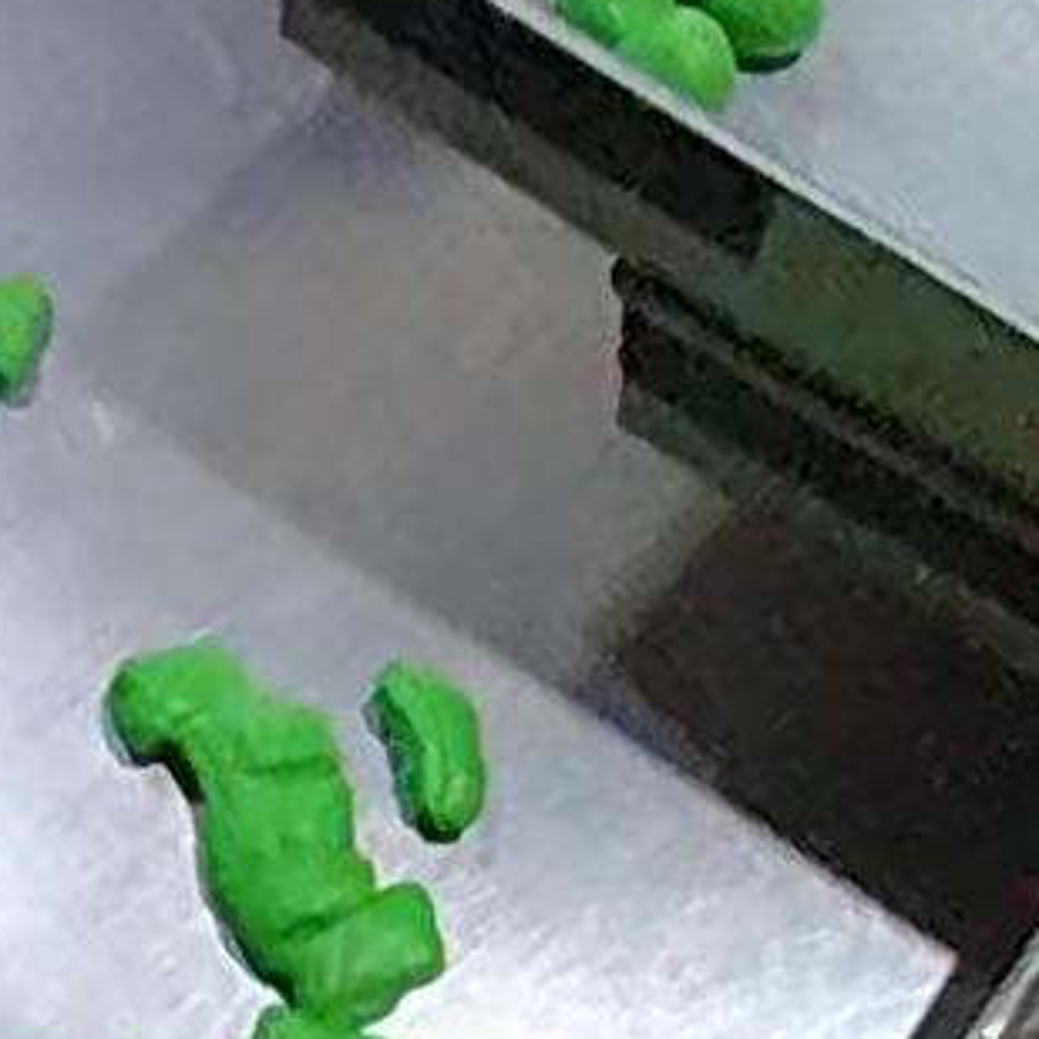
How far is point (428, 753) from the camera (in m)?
0.612
